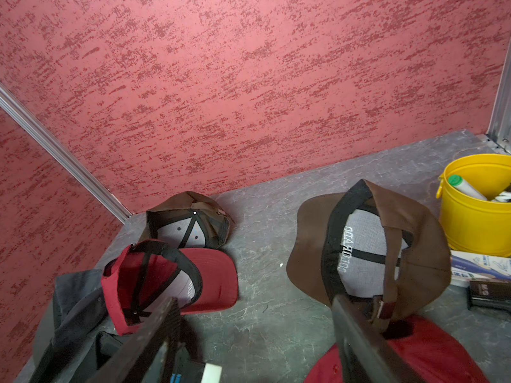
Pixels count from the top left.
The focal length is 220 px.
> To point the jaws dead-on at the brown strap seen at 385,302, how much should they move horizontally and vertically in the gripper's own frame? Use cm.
right 13.0 centimetres, down 11.1 centimetres
